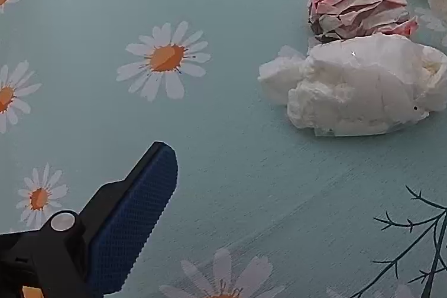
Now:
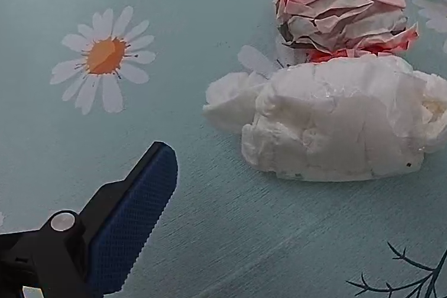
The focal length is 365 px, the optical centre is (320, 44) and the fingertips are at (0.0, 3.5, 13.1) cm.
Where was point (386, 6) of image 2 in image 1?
[392, 4]
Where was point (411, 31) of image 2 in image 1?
[412, 21]
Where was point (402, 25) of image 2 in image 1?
[405, 17]
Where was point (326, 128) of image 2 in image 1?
[352, 81]
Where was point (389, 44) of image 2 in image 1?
[396, 30]
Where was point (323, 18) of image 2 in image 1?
[345, 13]
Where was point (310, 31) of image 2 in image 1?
[336, 25]
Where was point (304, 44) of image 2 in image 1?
[331, 37]
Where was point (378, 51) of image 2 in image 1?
[387, 33]
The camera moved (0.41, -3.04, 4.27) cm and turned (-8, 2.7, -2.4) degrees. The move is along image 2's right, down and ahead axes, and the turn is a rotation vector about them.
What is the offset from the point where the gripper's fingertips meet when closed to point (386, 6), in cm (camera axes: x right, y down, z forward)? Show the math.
Match in image 1: (392, 4)
Lens distortion: small
With the camera's turn undone = (392, 4) rotated by (8, -2.7, 2.4) degrees = (379, -45)
Shift in y = -45 - 6 = -51 px
Pixels from centre = -45 - 44 = -89 px
Depth = (focal length * move down - pixels from centre * move ahead) / shift = (365 * (-3.04) - (-89) * 4.27) / (-51) = (-1109.6 - (-380.03)) / (-51) = -729.57 / (-51) = 14.3 cm
Right of the camera = (x - centre x) * depth / focal length = (386 - 320) * 14.3 / 365 = 2.6 cm
Down from the camera = (y - centre y) * depth / focal length = (6 - 44) * 14.3 / 365 = -1.5 cm
From the fingertips = (right, down, depth) - fingertips = (2.6, -1.5, 14.3) - (0.0, 3.5, 13.1) = (2.6, -5.0, 1.2) cm
Between the fingers? no
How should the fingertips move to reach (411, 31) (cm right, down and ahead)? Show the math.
Match in image 1: (412, 21)
Lens distortion: small
With the camera's turn undone = (412, 21) rotated by (8, -2.7, 2.4) degrees = (397, -27)
Shift in y = -27 - 31 = -58 px
Pixels from centre = -27 - 44 = -71 px
Depth = (focal length * move down - pixels from centre * move ahead) / shift = (365 * (-3.04) - (-71) * 4.27) / (-58) = (-1109.6 - (-303.17)) / (-58) = -806.43 / (-58) = 13.9 cm
Right of the camera = (x - centre x) * depth / focal length = (411 - 320) * 13.9 / 365 = 3.5 cm
Down from the camera = (y - centre y) * depth / focal length = (31 - 44) * 13.9 / 365 = -0.5 cm
From the fingertips = (right, down, depth) - fingertips = (3.5, -0.5, 13.9) - (0.0, 3.5, 13.1) = (3.5, -4.0, 0.8) cm
Between the fingers? no
